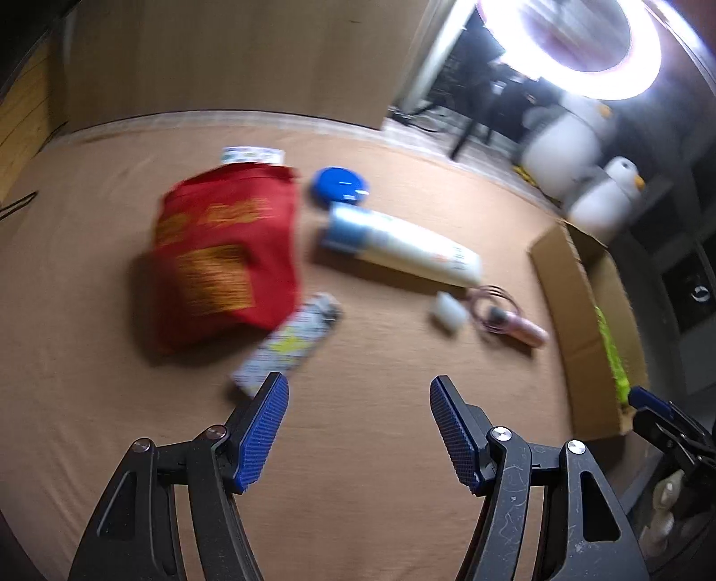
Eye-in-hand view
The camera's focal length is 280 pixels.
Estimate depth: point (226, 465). 2.4 in
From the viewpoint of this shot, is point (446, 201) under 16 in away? Yep
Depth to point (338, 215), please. 7.7 in
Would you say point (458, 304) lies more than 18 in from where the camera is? Nope
